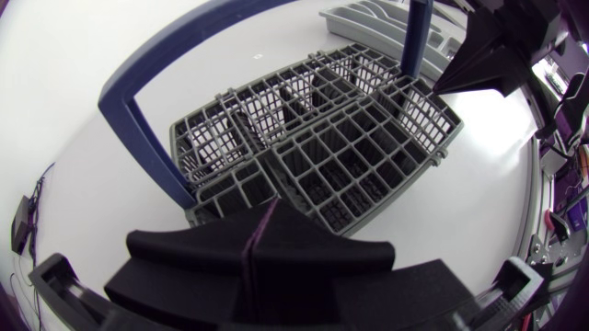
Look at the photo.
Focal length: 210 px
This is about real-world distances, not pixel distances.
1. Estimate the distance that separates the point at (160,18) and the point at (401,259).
approximately 72.8 cm
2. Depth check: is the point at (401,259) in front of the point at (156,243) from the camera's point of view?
nope
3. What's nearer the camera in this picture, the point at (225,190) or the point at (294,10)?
the point at (225,190)
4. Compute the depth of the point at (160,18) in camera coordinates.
approximately 42.2 cm
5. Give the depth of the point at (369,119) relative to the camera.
approximately 16.1 cm
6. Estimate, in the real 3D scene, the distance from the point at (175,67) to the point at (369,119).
approximately 49.9 cm
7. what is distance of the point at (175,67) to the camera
approximately 45.7 cm
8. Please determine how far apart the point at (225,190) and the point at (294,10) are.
approximately 67.5 cm
